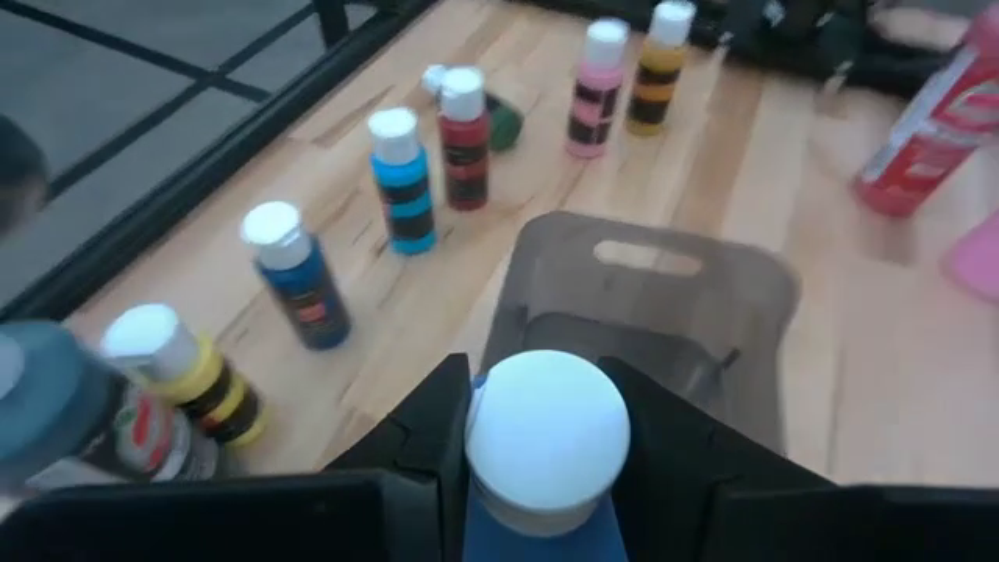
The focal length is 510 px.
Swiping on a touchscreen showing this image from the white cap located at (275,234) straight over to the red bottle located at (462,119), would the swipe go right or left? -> Right.
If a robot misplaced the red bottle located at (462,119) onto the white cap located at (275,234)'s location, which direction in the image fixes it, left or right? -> Right.
